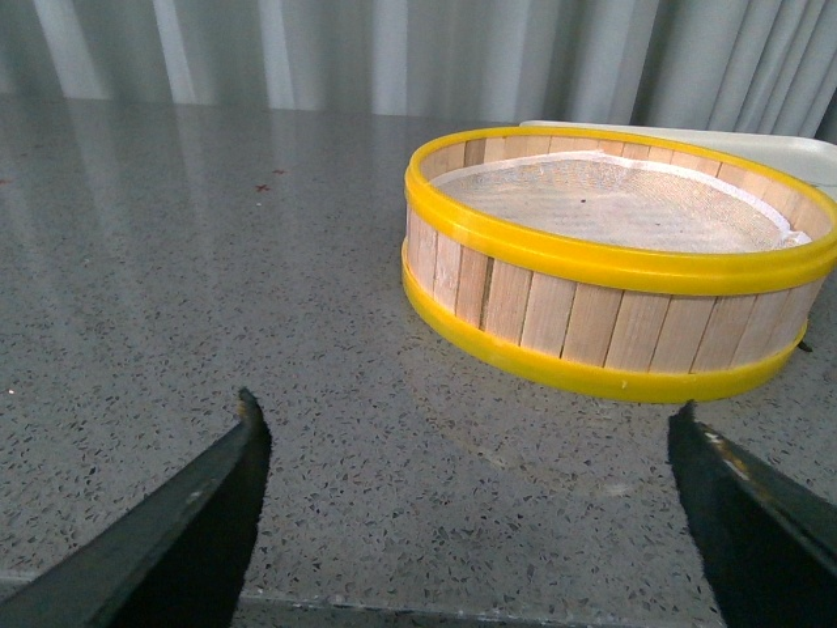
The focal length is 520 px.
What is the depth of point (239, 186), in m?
0.45
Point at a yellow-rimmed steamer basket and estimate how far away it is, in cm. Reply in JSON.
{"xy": [629, 323], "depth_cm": 20.5}
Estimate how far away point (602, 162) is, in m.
0.38
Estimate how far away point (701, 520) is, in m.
0.09
